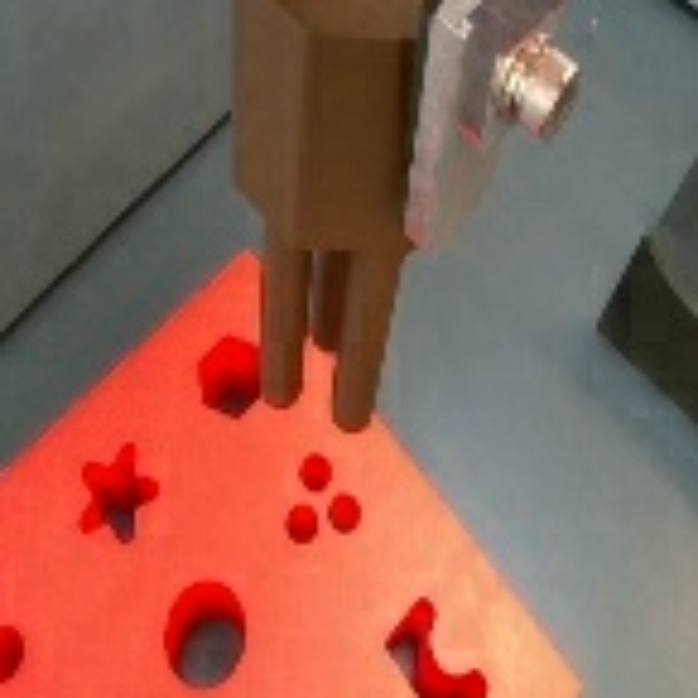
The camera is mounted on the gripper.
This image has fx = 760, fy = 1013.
Would you say the red board at (209, 594) or the spot at (676, 194) is farther from the camera?
spot at (676, 194)

what depth is the spot at (633, 580) at
Use centimetres. Leave out the unit.
41.1

